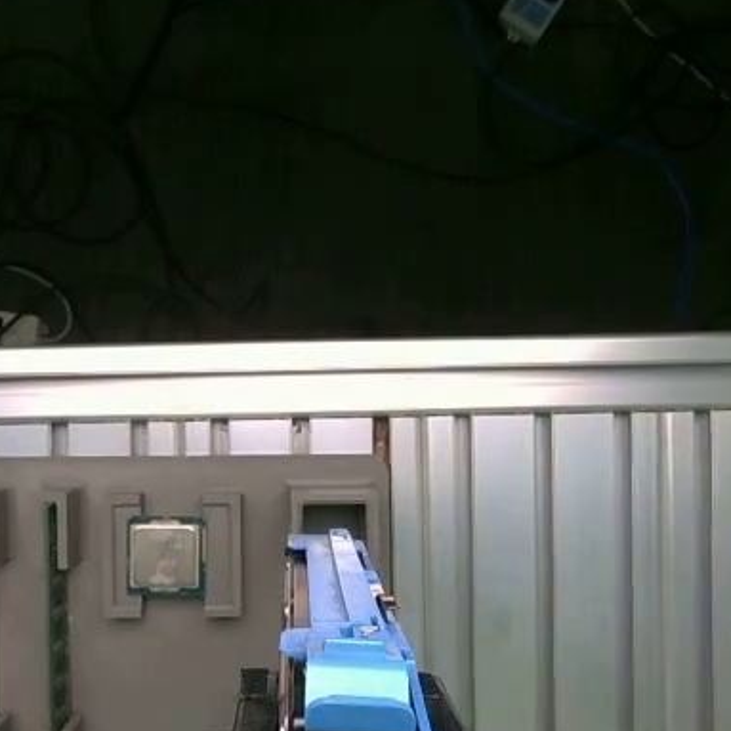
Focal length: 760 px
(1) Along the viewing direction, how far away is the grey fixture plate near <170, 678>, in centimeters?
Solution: 36.6cm.
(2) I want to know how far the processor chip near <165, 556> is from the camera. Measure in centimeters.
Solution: 35.4cm.
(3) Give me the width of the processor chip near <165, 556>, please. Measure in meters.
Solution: 0.036m.
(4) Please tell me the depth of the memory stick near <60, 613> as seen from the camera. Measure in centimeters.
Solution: 35.7cm.
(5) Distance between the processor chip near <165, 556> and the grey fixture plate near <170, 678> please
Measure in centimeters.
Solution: 6.3cm.
